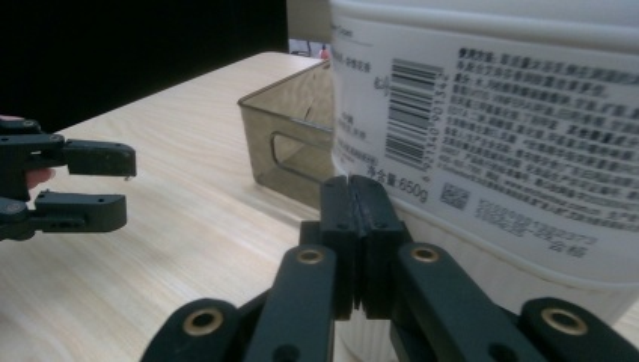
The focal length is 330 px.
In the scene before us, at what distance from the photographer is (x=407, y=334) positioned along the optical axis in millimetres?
69

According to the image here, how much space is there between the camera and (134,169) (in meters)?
0.229

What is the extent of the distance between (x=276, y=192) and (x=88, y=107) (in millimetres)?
731

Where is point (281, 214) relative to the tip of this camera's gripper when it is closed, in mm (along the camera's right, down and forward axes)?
(-39, 20, 149)

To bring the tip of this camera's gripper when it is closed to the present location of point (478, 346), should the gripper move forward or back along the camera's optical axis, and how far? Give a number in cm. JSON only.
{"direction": "back", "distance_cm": 6.5}

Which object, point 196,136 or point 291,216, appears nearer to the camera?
point 291,216

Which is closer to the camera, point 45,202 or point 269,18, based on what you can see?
point 45,202

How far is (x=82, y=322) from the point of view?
195mm

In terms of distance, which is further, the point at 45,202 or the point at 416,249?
the point at 45,202

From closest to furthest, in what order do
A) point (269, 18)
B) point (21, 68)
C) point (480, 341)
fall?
point (480, 341) → point (21, 68) → point (269, 18)

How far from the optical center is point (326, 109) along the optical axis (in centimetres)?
36.1

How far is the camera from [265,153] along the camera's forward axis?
0.856 feet

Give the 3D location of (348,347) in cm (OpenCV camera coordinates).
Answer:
(1.6, 8.8, 17.3)

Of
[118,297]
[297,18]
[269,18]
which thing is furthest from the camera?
[297,18]

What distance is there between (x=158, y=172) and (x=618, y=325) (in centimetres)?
36.0

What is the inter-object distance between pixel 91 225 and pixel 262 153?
0.412 feet

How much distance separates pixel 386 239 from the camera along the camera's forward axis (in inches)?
2.90

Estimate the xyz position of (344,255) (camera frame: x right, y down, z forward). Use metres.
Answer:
(0.006, 0.017, 0.075)

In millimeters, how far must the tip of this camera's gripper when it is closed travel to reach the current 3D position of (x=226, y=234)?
160

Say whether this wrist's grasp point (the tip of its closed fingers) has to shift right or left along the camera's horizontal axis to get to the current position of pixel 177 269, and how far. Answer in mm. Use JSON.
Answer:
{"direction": "left", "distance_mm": 106}

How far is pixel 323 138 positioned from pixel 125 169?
138 millimetres

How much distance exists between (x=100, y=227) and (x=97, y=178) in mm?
161

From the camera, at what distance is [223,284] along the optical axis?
212mm

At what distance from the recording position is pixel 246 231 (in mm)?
249

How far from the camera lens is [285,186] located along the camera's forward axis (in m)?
0.270

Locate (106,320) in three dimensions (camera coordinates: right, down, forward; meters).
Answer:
(-0.128, 0.084, 0.195)

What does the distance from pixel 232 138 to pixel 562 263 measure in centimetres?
33.9
